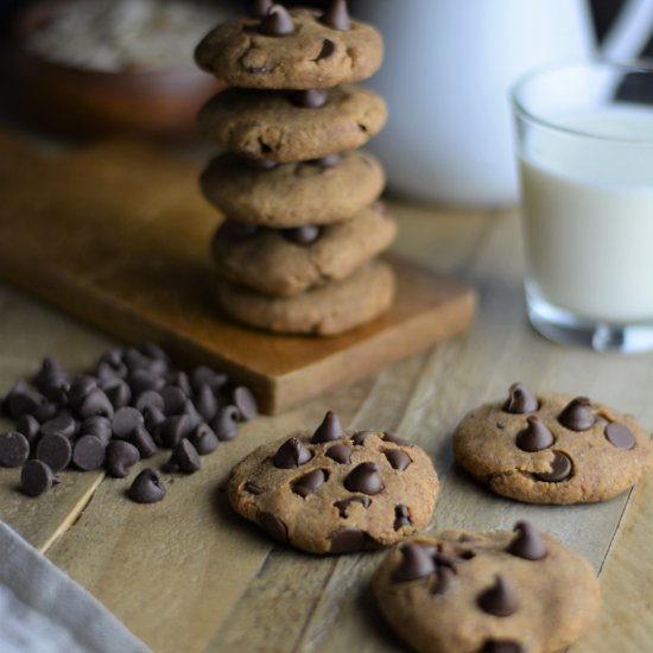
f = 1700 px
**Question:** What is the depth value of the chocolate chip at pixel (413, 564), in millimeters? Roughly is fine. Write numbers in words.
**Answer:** Four hundred fifty-eight millimetres

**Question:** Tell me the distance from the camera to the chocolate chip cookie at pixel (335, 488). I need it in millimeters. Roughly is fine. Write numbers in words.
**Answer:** Four hundred ninety-four millimetres

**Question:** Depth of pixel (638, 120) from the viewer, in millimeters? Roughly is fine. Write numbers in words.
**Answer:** Six hundred five millimetres

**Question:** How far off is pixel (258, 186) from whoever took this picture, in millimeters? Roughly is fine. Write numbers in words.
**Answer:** Five hundred fifty-nine millimetres

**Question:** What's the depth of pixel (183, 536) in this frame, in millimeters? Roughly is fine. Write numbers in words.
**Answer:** Four hundred ninety-eight millimetres

